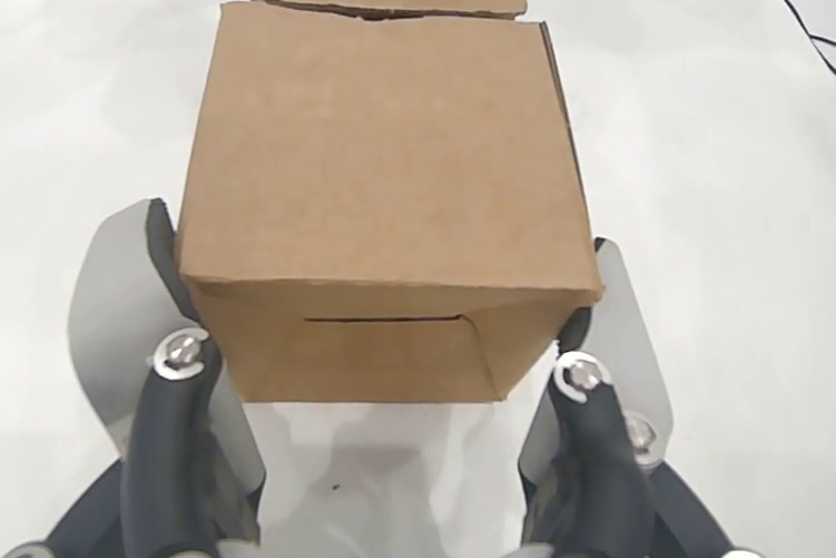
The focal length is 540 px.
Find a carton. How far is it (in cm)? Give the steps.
Location: (386, 144)
Endpoints: (183, 199), (586, 203)
Size in the image = sqrt((586 - 183)**2 + (203 - 199)**2) = 403 px
Actual size ~ 7.7 cm
Depth = focal length * actual size / size in the image = 540 * 7.7 / 403 = 10.3 cm
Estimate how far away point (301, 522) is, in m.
0.144
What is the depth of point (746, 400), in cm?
17.8
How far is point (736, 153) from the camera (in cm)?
24.2
